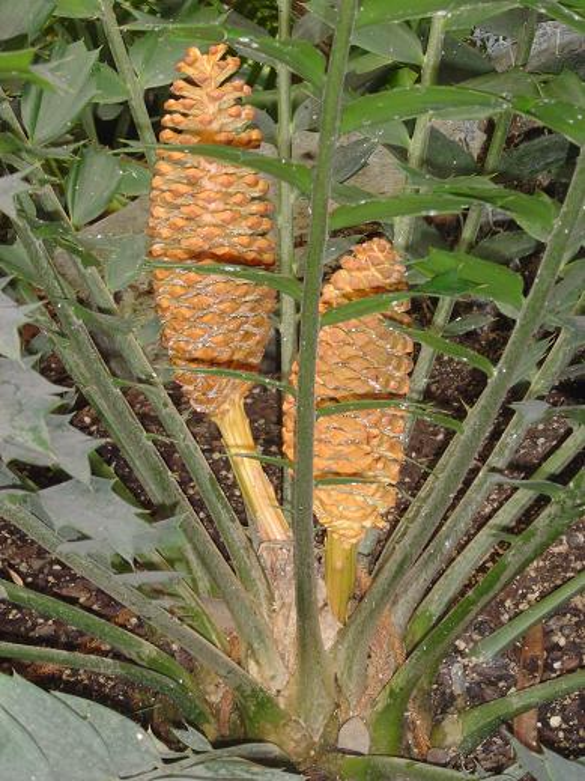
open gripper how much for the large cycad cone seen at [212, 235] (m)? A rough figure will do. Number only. 0.1
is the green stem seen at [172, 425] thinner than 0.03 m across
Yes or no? yes
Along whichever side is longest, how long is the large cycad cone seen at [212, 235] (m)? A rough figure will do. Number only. 0.5
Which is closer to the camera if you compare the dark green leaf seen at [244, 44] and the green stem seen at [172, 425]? dark green leaf
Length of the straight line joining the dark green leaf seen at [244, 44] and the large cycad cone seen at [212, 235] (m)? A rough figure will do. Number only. 0.4
